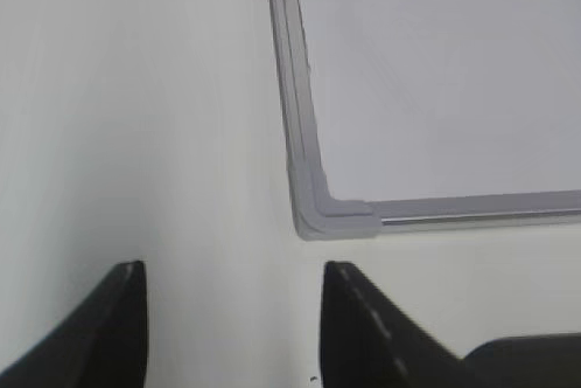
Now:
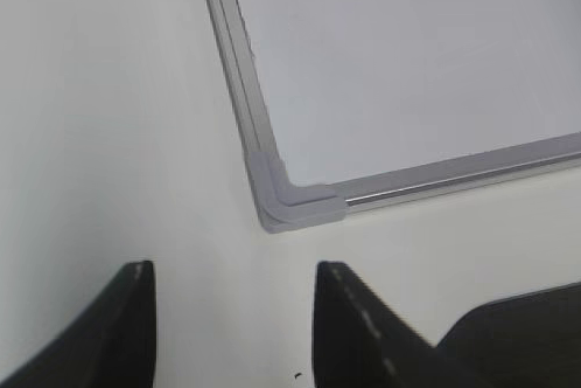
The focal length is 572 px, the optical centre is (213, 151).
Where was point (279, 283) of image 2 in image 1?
[307, 289]
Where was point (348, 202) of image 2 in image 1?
[383, 222]
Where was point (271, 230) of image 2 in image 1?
[305, 238]
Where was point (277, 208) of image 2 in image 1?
[314, 217]
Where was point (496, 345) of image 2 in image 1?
[508, 379]
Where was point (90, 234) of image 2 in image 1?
[133, 216]
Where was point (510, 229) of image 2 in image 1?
[537, 271]
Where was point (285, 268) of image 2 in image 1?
[314, 275]
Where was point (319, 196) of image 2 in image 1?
[356, 212]
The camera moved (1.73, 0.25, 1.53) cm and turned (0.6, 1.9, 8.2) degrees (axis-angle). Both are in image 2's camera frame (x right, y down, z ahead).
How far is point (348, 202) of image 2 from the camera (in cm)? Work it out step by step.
Same point in image 1: (383, 222)
Lens distortion: small
With the camera's turn undone = (383, 222) rotated by (-0.6, -1.9, -8.2) degrees = (371, 204)
Parallax in x = 371 − 348 = 23 px
Pixels from centre = 371 − 213 = 158 px
Depth = (focal length × move right − pixels from centre × move ahead) / parallax = (572 × 1.73 − 158 × 1.53) / 23 = (989.56 − 241.74) / 23 = 747.82 / 23 = 32.5 cm
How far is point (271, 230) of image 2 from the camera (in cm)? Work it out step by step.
Same point in image 1: (305, 238)
Lens distortion: small
With the camera's turn undone = (305, 238) rotated by (-0.6, -1.9, -8.2) degrees = (298, 231)
Parallax in x = 298 − 271 = 27 px
Pixels from centre = 298 − 213 = 85 px
Depth = (focal length × move right − pixels from centre × move ahead) / parallax = (572 × 1.73 − 85 × 1.53) / 27 = (989.56 − 130.05) / 27 = 859.51 / 27 = 31.8 cm
